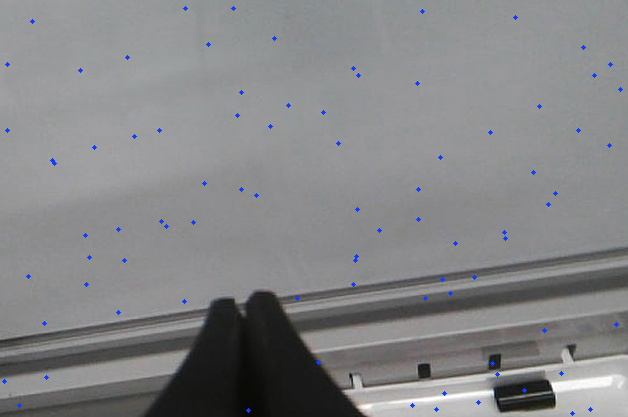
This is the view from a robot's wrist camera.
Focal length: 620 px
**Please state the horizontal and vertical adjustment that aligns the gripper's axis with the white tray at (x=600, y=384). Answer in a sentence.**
Shift 201 millimeters right and 165 millimeters down.

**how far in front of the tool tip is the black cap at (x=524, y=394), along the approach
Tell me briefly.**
Something like 193 millimeters.

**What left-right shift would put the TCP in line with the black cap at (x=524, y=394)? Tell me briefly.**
Looks like 161 millimeters right.

